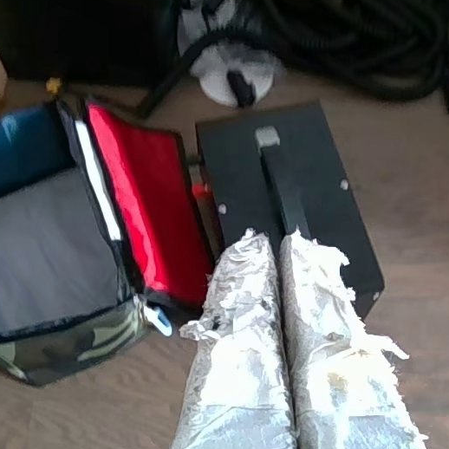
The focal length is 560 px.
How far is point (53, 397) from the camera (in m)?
0.700
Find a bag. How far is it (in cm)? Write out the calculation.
Location: (61, 256)
Edge pixels: (20, 110), (85, 368)
Span in pixels = sqrt((85 - 20)^2 + (368 - 110)^2) = 266 px
Actual span ≈ 33.2 cm
Distance from the camera = focal length * actual span / span in pixels = 560 * 33.2 / 266 = 69.9 cm
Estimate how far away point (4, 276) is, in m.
0.758
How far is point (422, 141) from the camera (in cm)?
83.6
